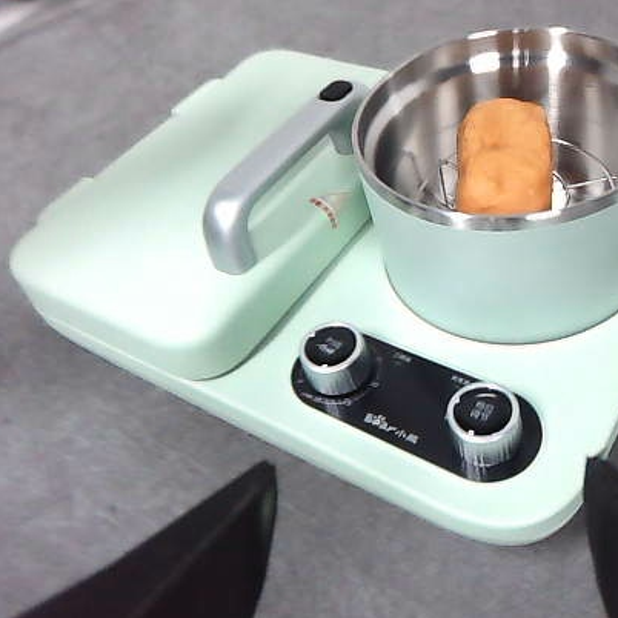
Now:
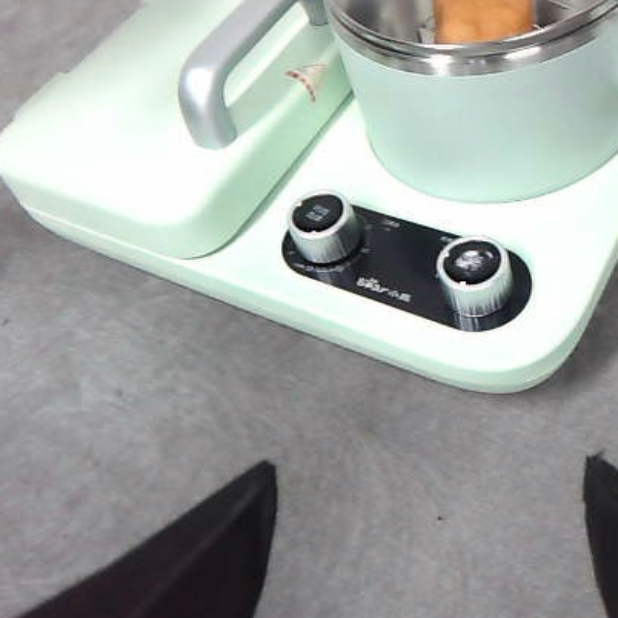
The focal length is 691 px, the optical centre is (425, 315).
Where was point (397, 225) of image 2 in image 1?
[408, 359]
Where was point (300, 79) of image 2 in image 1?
[323, 207]
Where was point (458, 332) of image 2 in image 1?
[465, 481]
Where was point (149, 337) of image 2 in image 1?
[149, 449]
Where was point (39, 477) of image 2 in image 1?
[21, 596]
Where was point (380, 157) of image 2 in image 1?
[395, 287]
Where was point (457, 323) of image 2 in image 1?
[464, 471]
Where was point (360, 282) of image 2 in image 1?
[368, 418]
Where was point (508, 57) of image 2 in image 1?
[529, 218]
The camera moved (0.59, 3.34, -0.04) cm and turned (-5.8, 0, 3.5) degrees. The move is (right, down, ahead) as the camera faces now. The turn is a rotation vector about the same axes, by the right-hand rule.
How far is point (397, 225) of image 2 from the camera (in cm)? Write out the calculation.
Match in image 1: (408, 359)
Lens distortion: small
With the camera's turn undone = (408, 359) rotated by (5.8, 0, -3.5) degrees = (409, 290)
Disparity in y = 290 − 225 = 65 px
Pixels from centre = 290 − 315 = -25 px
Depth = (focal length × move down − pixels from centre × move ahead) / disparity = (691 × 3.34 − (-25) × (-0.04)) / 65 = (2307.94 − 1) / 65 = 2306.94 / 65 = 35.5 cm
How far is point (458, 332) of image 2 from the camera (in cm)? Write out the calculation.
Match in image 1: (465, 481)
Lens distortion: small
With the camera's turn undone = (465, 481) rotated by (5.8, 0, -3.5) degrees = (472, 406)
Disparity in y = 406 − 332 = 74 px
Pixels from centre = 406 − 315 = 91 px
Depth = (focal length × move down − pixels from centre × move ahead) / disparity = (691 × 3.34 − 91 × (-0.04)) / 74 = (2307.94 − (-3.64)) / 74 = 2311.58 / 74 = 31.2 cm
